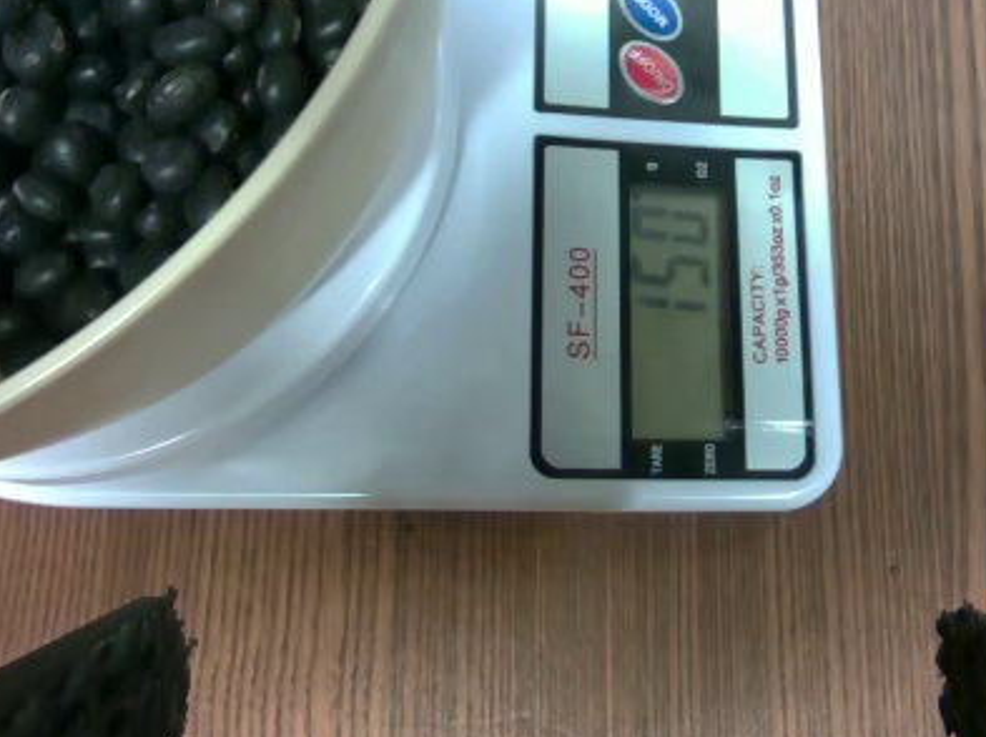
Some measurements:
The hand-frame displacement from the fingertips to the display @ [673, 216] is 0.019 metres to the right, 0.026 metres up and 0.090 metres forward.
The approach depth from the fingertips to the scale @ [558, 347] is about 0.071 metres.
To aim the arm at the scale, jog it 0.004 metres to the left and 0.006 metres up.
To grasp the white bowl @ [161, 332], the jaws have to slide left.
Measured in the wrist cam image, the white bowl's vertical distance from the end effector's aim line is 0.040 metres up.
